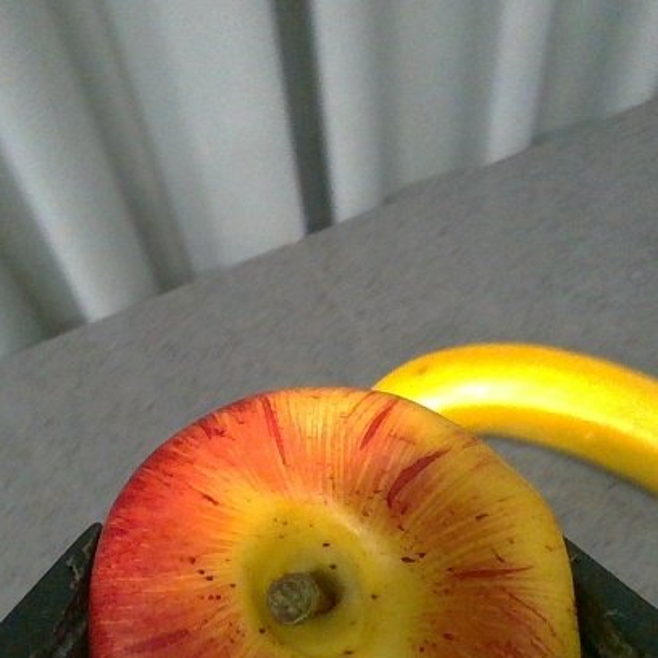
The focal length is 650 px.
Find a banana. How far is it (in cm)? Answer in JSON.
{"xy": [600, 421], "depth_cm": 25.8}
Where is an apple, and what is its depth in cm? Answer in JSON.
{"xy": [336, 591], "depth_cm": 7.7}
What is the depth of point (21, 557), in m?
0.31
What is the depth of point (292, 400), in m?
0.09
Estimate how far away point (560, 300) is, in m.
0.35
